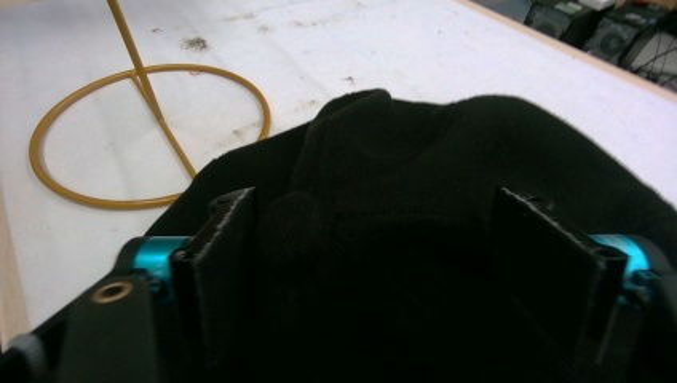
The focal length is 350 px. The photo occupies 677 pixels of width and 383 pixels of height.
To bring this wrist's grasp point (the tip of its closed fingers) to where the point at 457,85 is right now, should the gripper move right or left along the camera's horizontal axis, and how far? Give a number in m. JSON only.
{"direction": "right", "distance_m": 0.103}

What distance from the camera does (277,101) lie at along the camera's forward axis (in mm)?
286

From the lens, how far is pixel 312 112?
0.918 feet

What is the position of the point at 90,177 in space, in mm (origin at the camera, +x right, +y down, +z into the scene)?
(-158, -8, 220)

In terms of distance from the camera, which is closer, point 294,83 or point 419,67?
point 294,83

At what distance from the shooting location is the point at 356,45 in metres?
0.36

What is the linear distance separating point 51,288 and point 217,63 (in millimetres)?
224

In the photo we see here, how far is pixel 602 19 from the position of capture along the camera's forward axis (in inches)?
52.73

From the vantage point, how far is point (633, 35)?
1.30 m

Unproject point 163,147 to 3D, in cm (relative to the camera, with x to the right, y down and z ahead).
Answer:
(-12.2, -3.0, 24.2)

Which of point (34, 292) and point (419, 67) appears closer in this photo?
point (34, 292)

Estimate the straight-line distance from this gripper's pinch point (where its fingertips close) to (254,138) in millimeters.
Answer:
166

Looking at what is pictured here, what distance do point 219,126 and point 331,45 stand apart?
0.16 metres

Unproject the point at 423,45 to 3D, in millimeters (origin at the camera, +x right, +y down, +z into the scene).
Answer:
(92, -157, 372)

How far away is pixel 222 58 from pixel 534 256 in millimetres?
319

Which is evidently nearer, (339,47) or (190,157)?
(190,157)

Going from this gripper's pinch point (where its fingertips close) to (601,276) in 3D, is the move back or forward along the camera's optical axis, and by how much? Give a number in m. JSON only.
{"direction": "back", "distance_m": 0.049}

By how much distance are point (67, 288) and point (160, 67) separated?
0.21m

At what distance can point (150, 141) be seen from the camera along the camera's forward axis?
9.69 inches

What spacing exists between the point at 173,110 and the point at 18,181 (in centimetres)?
10.6

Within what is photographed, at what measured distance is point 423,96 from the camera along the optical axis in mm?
307

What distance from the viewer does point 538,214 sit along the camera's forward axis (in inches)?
3.24

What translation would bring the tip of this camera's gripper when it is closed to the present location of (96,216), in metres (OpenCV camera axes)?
(-0.150, 0.008, 0.089)

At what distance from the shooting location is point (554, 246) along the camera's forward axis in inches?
2.98

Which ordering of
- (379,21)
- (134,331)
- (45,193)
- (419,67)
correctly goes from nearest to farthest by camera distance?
(134,331), (45,193), (419,67), (379,21)

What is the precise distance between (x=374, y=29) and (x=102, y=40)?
275 millimetres

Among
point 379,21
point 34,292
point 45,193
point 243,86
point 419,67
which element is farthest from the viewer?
point 379,21
